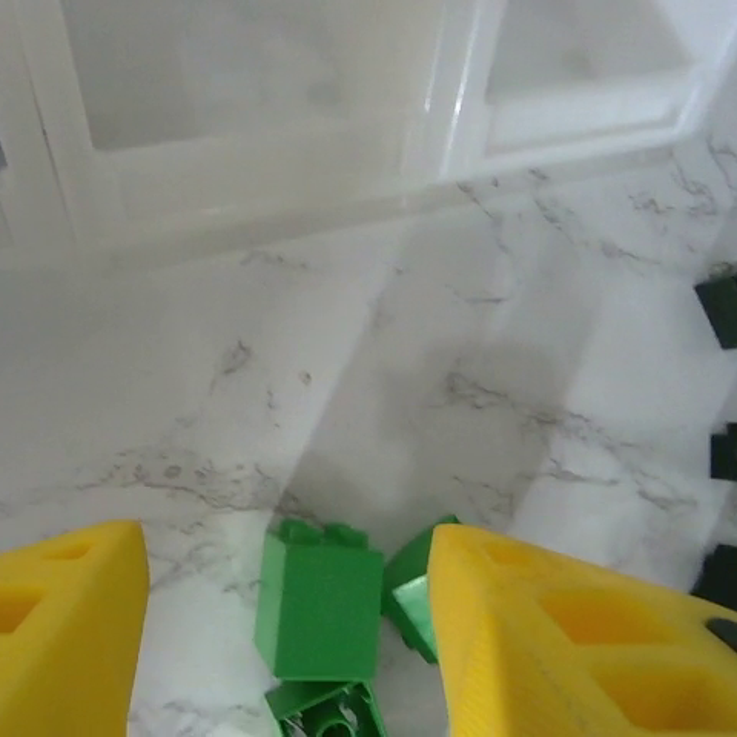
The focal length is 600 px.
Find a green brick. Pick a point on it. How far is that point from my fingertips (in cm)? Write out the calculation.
Where the fingertips would meet: pixel (289, 553), depth ≈ 9.5 cm
Green brick: pixel (318, 621), depth ≈ 17.8 cm
Ahead = object depth − fingertip depth = 17.8 − 9.5 = 8.3 cm
Right of the fingertips ≈ 0.9 cm
Down from the fingertips ≈ 4.6 cm
Distance = √(ahead² + right² + down²) = √(8.3² + 0.9² + 4.6²) = 9.5 cm
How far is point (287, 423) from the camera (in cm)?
21.5
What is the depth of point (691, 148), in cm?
27.4
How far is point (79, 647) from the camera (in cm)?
6.8
